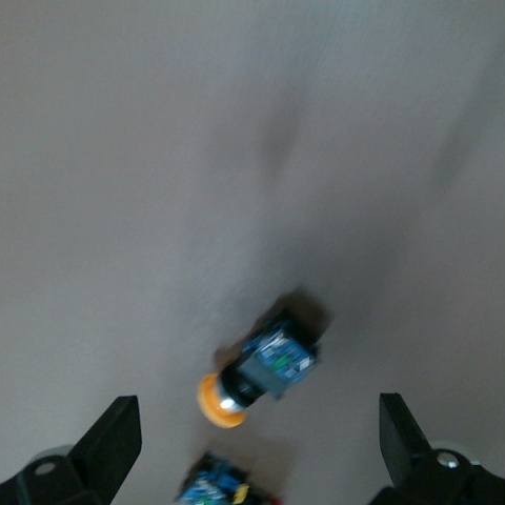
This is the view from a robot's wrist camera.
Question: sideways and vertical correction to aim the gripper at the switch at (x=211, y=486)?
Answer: 4.3 centimetres to the left / 12.7 centimetres down

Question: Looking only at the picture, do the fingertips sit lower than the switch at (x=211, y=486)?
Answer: no

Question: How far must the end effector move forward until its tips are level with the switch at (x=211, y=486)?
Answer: 12.1 centimetres

